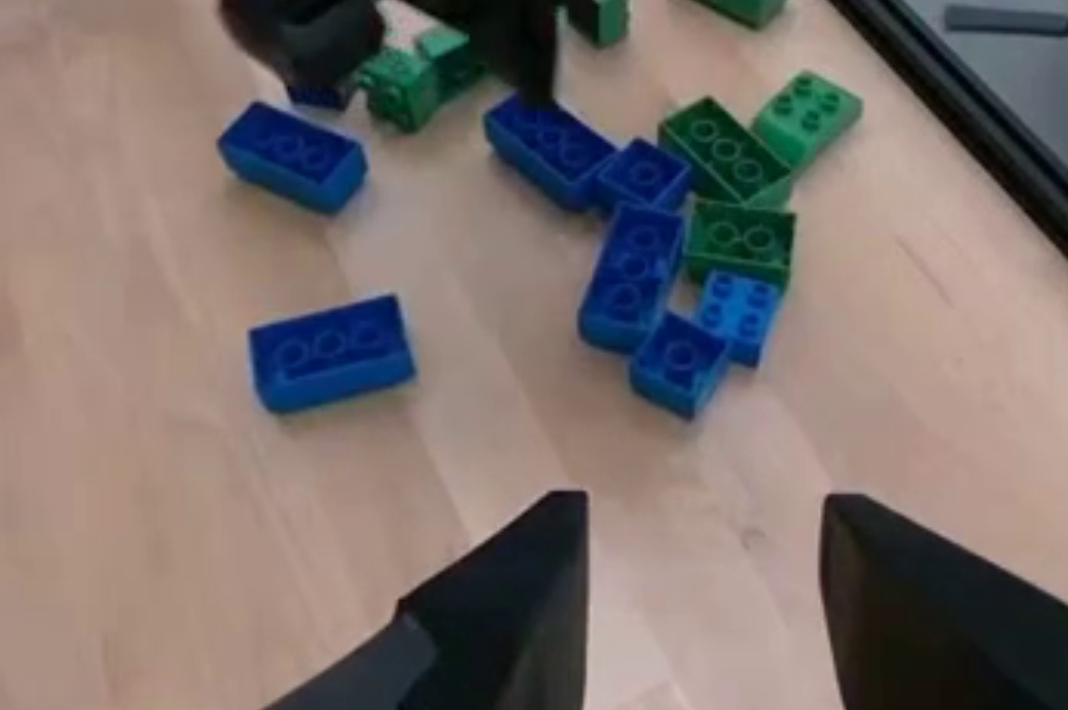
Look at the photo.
In the camera view, does sliding the blue block at (331, 356) toward the green block at (736, 239) mean moving it right or left?
Right
If the image were displayed upside down on a monitor, which of the green block at (736, 239) or the blue block at (331, 356) would a viewer see further up the screen?
The blue block
